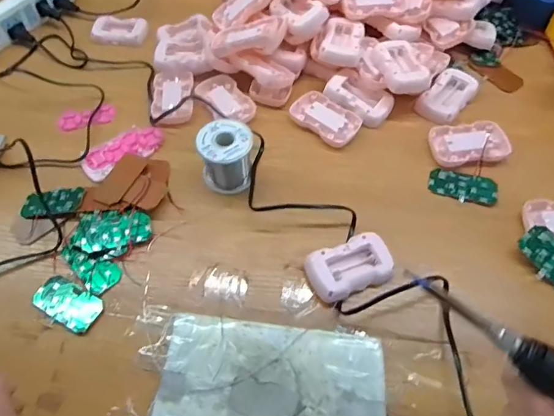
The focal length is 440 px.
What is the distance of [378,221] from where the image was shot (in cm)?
51.4

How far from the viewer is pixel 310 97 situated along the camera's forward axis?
23.03 inches

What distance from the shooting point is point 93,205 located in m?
0.501

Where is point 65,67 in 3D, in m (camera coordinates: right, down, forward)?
(-0.313, -0.208, 0.632)

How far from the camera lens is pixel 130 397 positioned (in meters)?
0.405

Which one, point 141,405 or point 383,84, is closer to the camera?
point 141,405

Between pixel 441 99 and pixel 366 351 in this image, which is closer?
pixel 366 351

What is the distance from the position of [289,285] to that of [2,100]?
0.493 meters

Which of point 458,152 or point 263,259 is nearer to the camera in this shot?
point 263,259

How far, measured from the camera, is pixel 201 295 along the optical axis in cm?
45.7

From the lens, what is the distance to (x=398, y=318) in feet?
1.493

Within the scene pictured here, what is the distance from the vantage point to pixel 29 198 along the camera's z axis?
512mm

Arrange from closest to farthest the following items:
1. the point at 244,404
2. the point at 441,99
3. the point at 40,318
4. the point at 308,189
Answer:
the point at 244,404, the point at 40,318, the point at 308,189, the point at 441,99

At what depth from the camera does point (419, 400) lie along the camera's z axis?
40.6cm

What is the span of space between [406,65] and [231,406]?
1.432 feet

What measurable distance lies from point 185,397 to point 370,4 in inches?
20.72

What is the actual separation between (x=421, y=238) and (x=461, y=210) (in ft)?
0.187

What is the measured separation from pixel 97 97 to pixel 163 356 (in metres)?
0.365

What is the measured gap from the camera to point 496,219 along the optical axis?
1.639 ft

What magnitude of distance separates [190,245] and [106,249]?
0.088 meters

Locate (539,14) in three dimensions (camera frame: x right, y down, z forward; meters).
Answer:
(0.380, -0.282, 0.646)

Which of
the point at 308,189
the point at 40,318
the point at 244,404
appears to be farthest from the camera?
the point at 308,189

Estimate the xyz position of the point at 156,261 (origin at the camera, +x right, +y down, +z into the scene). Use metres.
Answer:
(-0.130, 0.058, 0.475)
